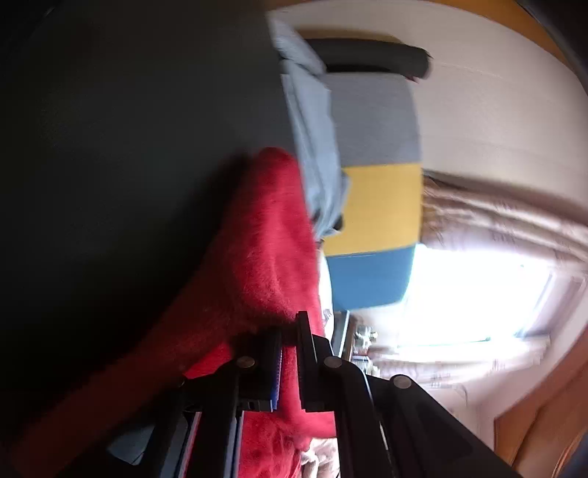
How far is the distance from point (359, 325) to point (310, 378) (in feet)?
5.641

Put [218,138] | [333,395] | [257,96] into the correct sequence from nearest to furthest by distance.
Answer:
[333,395]
[218,138]
[257,96]

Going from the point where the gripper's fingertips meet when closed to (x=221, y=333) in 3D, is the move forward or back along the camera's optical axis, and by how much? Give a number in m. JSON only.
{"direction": "back", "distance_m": 0.040}

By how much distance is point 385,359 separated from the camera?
64.44 inches

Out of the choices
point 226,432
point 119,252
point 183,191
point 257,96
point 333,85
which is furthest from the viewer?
point 333,85

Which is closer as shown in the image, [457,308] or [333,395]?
[333,395]

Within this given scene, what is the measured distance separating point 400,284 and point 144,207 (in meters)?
1.216

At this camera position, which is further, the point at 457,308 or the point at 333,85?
the point at 457,308

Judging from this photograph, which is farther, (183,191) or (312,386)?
(183,191)

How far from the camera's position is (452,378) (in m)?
1.326

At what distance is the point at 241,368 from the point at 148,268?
0.254 ft

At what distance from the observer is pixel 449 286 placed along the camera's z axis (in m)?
1.323

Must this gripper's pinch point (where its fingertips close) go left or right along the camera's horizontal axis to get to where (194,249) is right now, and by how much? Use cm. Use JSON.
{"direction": "left", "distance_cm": 6.5}

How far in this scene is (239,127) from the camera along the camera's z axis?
0.192 meters

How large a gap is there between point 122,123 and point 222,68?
12.9 centimetres

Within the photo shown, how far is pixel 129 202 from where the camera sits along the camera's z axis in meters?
0.091

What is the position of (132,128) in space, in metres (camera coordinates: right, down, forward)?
(-0.084, -0.067, 0.084)

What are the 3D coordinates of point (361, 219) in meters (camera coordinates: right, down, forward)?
(0.297, -0.143, 0.901)

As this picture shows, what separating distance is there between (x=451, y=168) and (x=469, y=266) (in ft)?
2.410

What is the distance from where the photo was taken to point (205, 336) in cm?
8.5

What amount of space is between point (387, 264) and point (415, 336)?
3.597 ft

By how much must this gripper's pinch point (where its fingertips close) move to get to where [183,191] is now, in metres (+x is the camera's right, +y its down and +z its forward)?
(-0.070, -0.075, 0.001)

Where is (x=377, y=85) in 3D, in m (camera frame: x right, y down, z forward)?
(0.334, -0.642, 0.636)

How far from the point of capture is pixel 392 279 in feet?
3.524

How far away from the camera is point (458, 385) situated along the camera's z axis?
1.578m

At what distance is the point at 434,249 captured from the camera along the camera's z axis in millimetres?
963

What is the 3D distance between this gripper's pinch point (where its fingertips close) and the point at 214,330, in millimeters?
53
